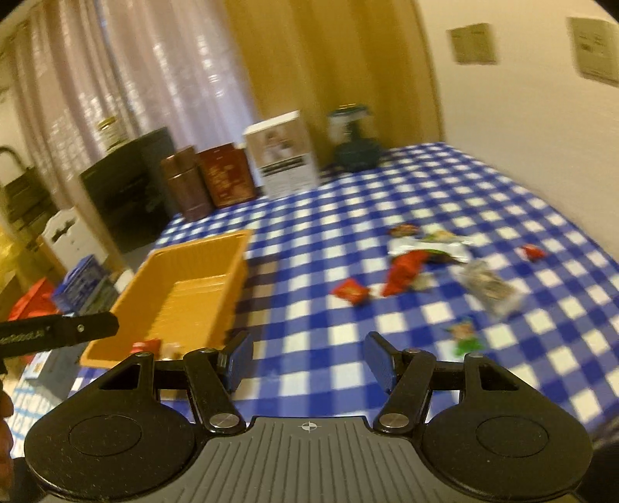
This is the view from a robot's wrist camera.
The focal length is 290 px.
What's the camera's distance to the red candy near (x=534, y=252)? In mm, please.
Looks like 300 millimeters.
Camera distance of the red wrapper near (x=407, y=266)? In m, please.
The red wrapper near (x=407, y=266) sits about 0.314 meters away.
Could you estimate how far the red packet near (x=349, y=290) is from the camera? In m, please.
0.352 meters, roughly.
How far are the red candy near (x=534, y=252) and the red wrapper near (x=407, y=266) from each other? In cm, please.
Somewhere around 19.2 centimeters.
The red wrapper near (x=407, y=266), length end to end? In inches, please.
It measures roughly 2.7 inches.
